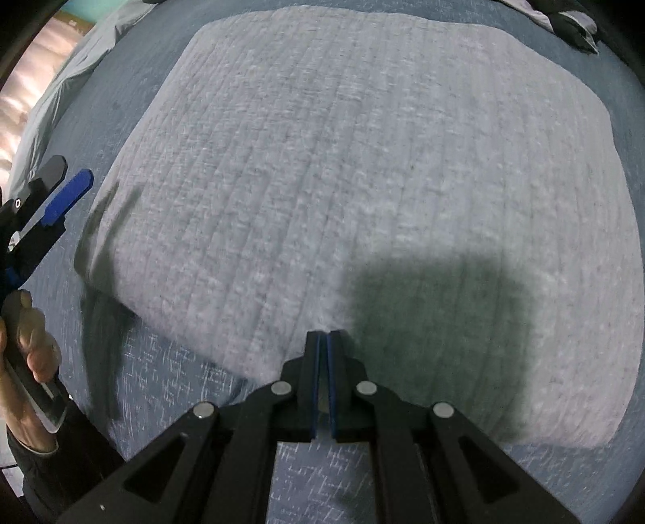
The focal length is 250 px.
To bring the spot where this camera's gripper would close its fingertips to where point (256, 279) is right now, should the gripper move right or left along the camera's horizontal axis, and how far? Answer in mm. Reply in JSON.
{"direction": "left", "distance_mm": 37}

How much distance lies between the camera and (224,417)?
67 millimetres

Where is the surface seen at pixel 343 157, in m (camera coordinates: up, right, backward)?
(0.071, 0.012, -0.133)

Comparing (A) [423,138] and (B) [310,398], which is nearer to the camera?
(B) [310,398]

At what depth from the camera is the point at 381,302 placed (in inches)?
4.90

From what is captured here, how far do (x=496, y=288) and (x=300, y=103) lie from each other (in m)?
0.174

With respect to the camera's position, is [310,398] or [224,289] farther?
[224,289]

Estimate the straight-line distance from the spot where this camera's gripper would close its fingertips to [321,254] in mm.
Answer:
50

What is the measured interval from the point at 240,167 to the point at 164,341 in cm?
13.2

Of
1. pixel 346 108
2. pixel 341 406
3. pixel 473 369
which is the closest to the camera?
pixel 341 406

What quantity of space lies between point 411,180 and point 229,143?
12.0 centimetres

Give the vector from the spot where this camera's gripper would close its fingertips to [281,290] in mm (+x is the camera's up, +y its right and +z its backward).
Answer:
(31, -22, -1)

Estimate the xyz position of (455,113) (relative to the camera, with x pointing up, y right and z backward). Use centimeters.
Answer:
(11.2, 9.0, -12.2)

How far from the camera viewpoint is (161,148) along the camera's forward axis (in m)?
0.147

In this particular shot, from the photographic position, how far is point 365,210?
130 millimetres

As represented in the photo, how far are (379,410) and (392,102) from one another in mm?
172

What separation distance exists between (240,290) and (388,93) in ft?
0.529

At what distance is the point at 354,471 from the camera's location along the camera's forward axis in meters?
0.127

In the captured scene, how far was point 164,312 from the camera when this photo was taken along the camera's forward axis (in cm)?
14.3

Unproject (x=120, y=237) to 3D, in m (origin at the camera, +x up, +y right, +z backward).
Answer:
(0.034, -0.160, -0.148)

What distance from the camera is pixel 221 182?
0.458 feet

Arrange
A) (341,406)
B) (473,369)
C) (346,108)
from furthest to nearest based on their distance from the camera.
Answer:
(346,108) > (473,369) > (341,406)

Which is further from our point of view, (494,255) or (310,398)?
(494,255)

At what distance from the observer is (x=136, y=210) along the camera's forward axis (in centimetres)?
14.8

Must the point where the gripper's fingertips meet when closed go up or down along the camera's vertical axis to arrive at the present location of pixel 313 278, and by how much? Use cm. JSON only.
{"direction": "up", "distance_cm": 3.7}

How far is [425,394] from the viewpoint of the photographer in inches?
4.52

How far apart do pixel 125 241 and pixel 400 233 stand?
7.63 inches
